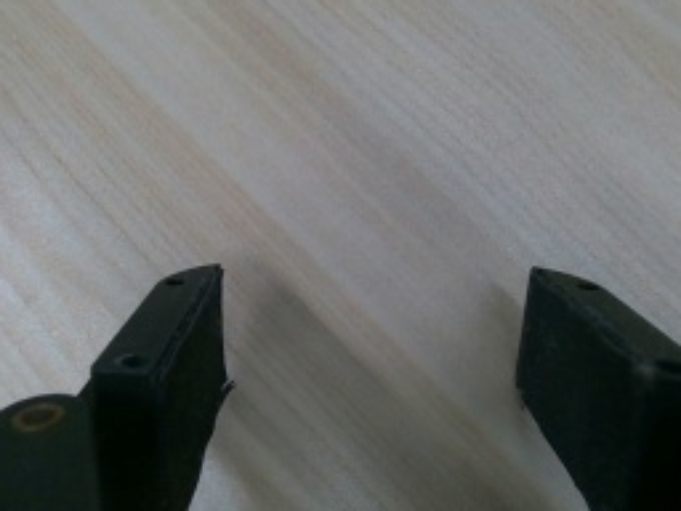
The scene depth at the point at (567, 360) is 8.0 cm.
The scene depth at the point at (25, 75) is 12.0 cm.
The scene depth at the point at (615, 27) is 12.1 cm.
The scene depth at the point at (299, 376) is 11.1 cm.
The scene depth at the point at (637, 262) is 11.4 cm.
